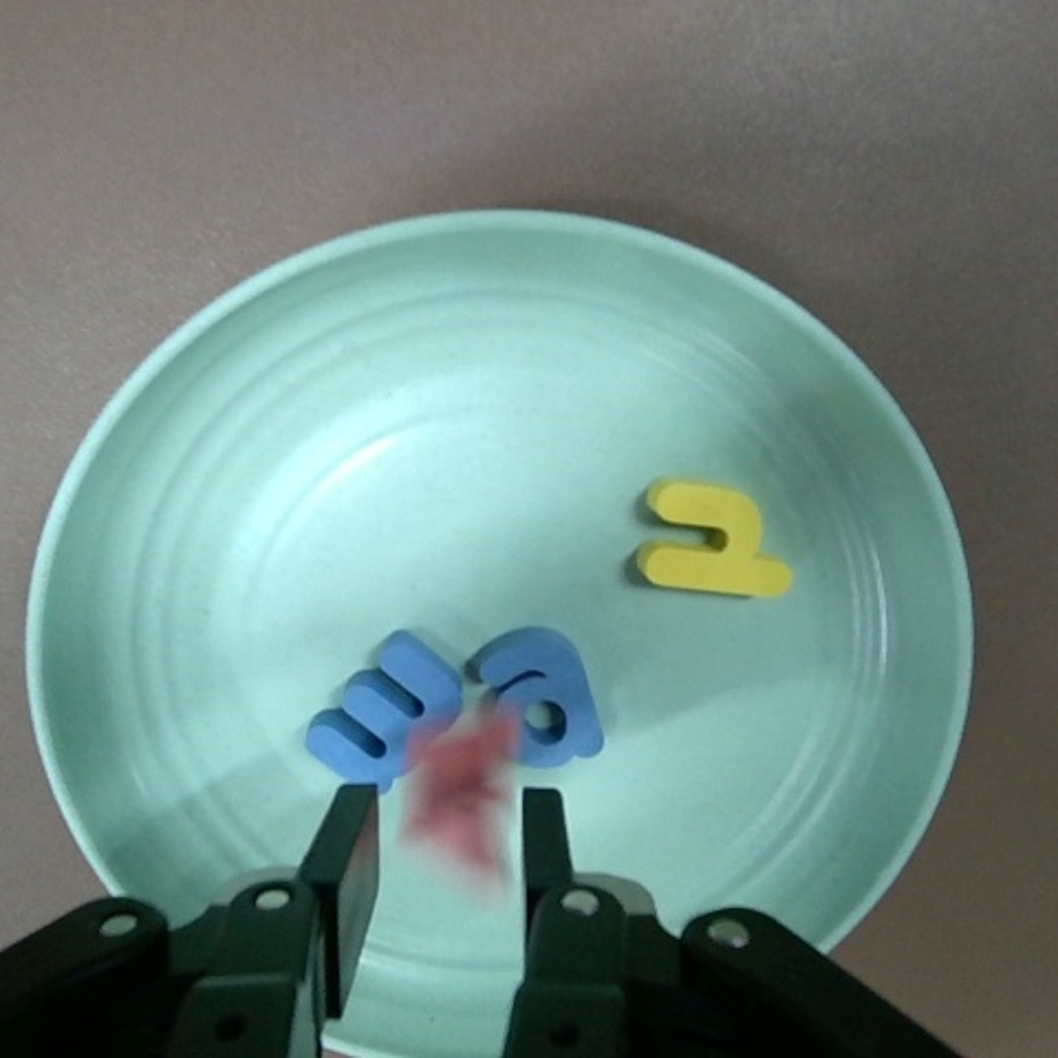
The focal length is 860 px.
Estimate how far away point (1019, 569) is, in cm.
20.5
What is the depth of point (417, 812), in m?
0.210
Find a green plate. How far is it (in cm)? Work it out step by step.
Pixel: (417, 424)
Opposite edges: (38, 553), (965, 591)
Span in the image = sqrt((965 - 38)^2 + (591 - 553)^2) = 928 px
Actual span: about 18.8 cm
Depth = focal length * actual span / span in the image = 860 * 18.8 / 928 = 17.4 cm
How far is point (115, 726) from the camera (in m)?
0.193
